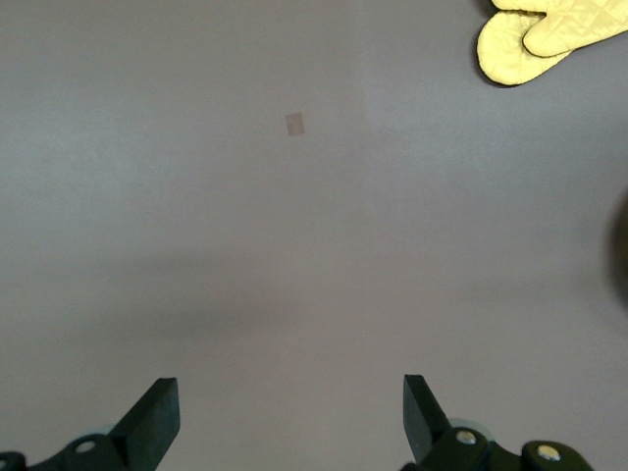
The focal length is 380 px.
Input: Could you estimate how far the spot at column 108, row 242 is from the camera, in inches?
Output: 22.3 in
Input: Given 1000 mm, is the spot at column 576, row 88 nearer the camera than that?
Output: yes
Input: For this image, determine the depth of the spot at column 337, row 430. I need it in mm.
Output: 611 mm
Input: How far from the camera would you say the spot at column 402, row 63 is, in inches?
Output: 20.8 in
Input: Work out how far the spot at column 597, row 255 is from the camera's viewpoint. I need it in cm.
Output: 56.7 cm
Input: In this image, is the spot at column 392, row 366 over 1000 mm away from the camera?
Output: no
